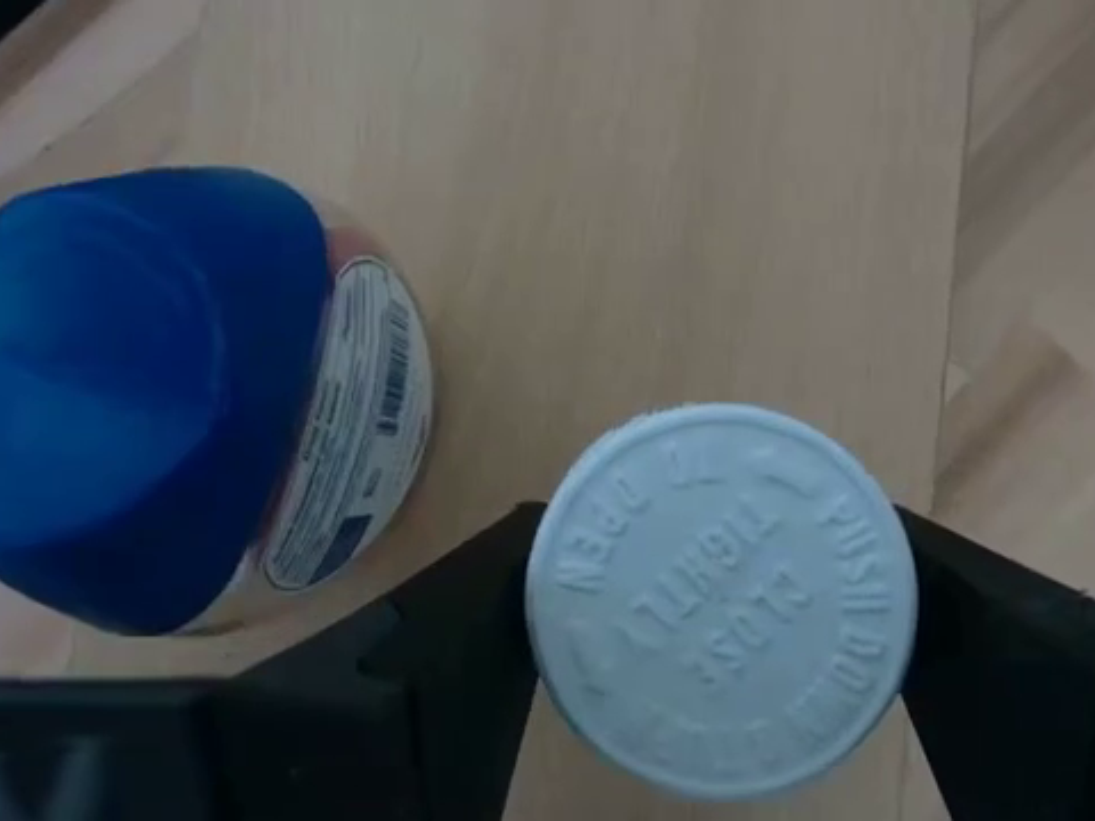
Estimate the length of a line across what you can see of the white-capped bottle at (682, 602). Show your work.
Physical span ≈ 4.5 cm
Endpoints: (525, 602), (915, 602)
Apparent span = 915 - 525 = 390 px
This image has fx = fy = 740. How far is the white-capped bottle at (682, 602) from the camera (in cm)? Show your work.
Depth = focal length * physical span / apparent span = 740 * 4.5 / 390 = 8.5 cm
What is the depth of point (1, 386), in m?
0.084
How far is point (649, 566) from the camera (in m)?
0.086
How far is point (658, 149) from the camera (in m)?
0.182
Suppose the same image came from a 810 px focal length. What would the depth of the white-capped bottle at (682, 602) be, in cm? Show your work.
Depth = focal length * physical span / apparent span = 810 * 4.5 / 390 = 9.3 cm
